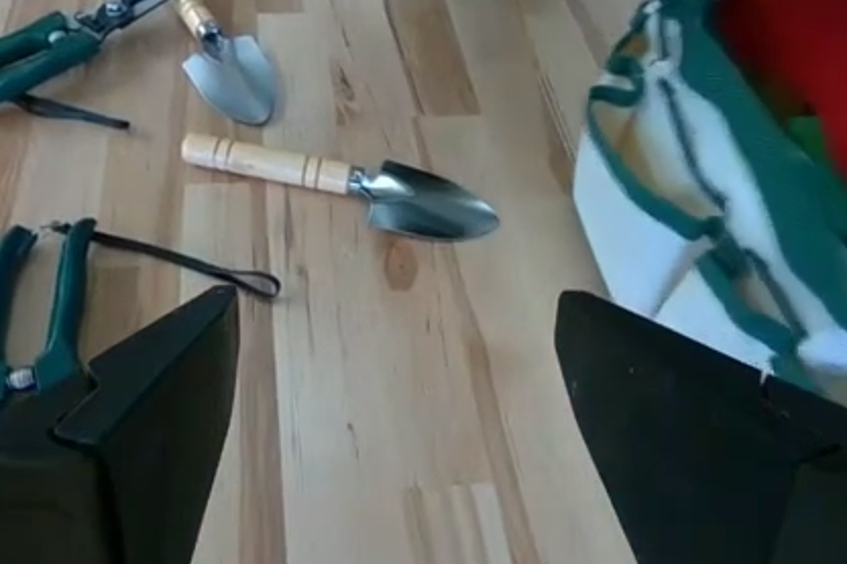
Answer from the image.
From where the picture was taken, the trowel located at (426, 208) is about 0.356 m away.
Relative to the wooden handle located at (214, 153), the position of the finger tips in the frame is lower.
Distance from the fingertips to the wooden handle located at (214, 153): 0.270 m.
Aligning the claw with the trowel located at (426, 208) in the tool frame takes 0.036 m to the right and 0.064 m down.
